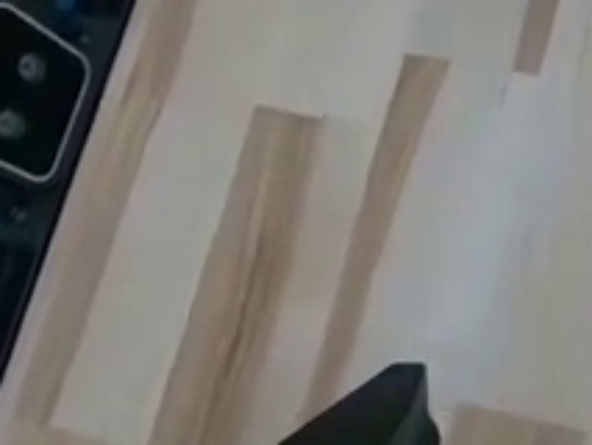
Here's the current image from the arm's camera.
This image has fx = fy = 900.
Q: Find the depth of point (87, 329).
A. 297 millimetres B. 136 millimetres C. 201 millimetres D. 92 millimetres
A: A.
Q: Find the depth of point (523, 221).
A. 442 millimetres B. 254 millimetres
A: B.
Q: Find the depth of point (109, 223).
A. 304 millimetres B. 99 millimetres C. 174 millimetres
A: A.
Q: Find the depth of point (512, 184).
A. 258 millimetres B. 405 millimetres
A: A.
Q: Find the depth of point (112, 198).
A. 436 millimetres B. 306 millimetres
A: B.
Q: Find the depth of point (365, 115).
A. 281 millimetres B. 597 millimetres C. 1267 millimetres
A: A.
